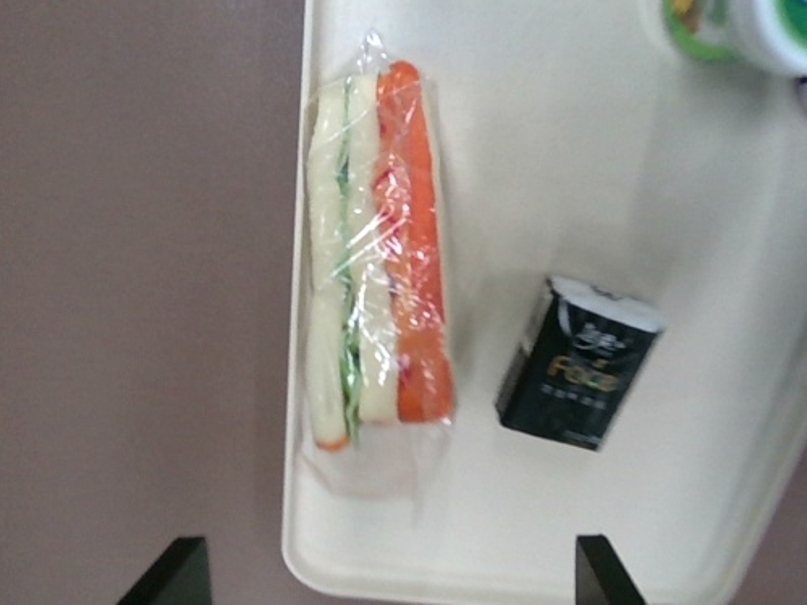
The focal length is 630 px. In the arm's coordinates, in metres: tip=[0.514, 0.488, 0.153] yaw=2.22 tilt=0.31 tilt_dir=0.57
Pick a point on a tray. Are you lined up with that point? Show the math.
Tray: at (558, 148)
Where the gripper would land: (413, 401)
Error right in the picture ≈ 0.061 m
Error up in the picture ≈ 0.068 m
Picture right, in the arm's axes = (cos(yaw), sin(yaw)) = (cos(2.22), sin(2.22)) = (-0.605, 0.797)
Picture up, in the arm's axes = (-sin(yaw), cos(yaw)) = (-0.797, -0.605)
Move = error right × picture right + error up × picture up = 0.061 × (-0.605, 0.797) + 0.068 × (-0.797, -0.605) = (-0.091, 0.007) m
New position = tip + move = (0.514, 0.488) + (-0.091, 0.007) = (0.423, 0.495) m
Distance to move = √((-0.091)² + 0.007²) = 0.091 m
Lined up (within 0.02 m)? 0.091 ≥ 0.02, so no
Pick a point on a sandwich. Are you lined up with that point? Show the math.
Sandwich: at (380, 254)
Where the gripper would land: (413, 401)
Error right in the picture ≈ -0.012 m
Error up in the picture ≈ 0.043 m
Picture right, in the arm's axes = (cos(yaw), sin(yaw)) = (cos(2.22), sin(2.22)) = (-0.605, 0.797)
Picture up, in the arm's axes = (-sin(yaw), cos(yaw)) = (-0.797, -0.605)
Move = error right × picture right + error up × picture up = -0.012 × (-0.605, 0.797) + 0.043 × (-0.797, -0.605) = (-0.027, -0.036) m
New position = tip + move = (0.514, 0.488) + (-0.027, -0.036) = (0.487, 0.452) m
Distance to move = √((-0.027)² + (-0.036)²) = 0.045 m
Lined up (within 0.02 m)? 0.045 ≥ 0.02, so no
